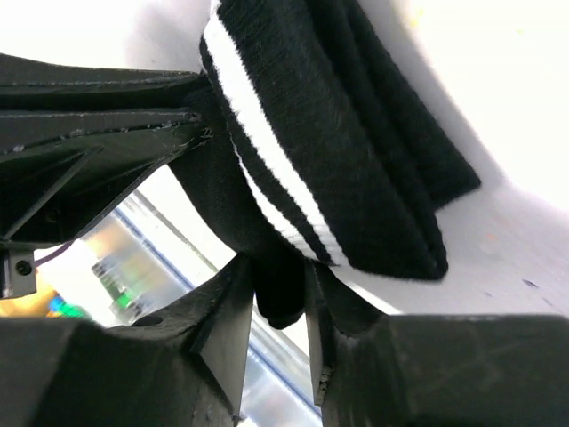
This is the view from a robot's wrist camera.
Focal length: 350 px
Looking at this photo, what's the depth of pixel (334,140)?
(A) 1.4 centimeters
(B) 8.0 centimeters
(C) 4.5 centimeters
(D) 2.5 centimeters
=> B
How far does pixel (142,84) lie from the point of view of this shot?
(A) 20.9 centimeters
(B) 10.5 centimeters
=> B
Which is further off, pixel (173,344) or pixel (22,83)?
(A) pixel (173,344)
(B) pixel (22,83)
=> B
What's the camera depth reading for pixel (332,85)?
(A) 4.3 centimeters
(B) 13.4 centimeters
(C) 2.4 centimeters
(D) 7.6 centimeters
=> D
